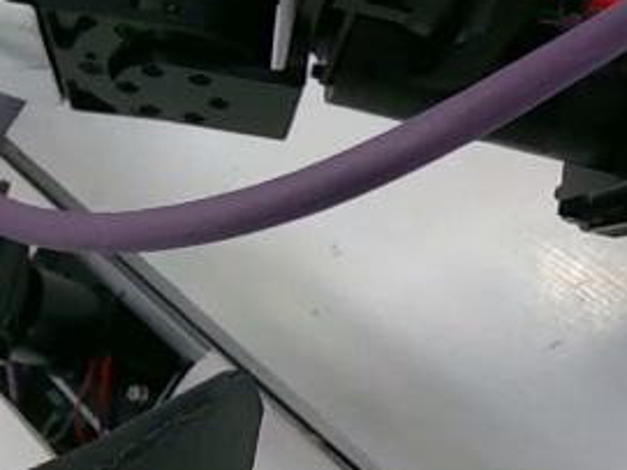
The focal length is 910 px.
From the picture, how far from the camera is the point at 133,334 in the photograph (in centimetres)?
63.6

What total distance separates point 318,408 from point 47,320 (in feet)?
0.623

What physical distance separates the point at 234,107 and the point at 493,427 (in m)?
0.243

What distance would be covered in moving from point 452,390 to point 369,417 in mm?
54

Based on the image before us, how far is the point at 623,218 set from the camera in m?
0.328

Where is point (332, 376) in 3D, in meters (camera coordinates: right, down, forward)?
(0.012, 0.082, 0.535)

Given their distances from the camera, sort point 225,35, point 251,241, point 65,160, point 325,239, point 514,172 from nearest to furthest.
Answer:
point 225,35 < point 514,172 < point 325,239 < point 251,241 < point 65,160

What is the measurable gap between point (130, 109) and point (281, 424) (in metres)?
0.281

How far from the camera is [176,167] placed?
68.8 cm

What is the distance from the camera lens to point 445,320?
50.0 cm

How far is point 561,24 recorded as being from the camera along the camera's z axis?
0.962 ft

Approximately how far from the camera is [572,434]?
0.430m

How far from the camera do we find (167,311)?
633 mm

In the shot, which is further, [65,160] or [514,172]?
[65,160]

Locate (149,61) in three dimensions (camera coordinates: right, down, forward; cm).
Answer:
(-4.5, -4.9, 27.5)

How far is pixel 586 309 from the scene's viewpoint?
44.9 cm

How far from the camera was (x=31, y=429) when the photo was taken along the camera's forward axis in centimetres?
67.5

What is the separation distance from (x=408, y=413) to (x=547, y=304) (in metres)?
0.098

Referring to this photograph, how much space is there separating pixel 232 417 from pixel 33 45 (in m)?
0.180

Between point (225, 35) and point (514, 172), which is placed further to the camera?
point (514, 172)

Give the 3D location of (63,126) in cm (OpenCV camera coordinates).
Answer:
(-19.7, -8.7, 79.5)

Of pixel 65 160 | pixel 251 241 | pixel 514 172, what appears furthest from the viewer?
pixel 65 160
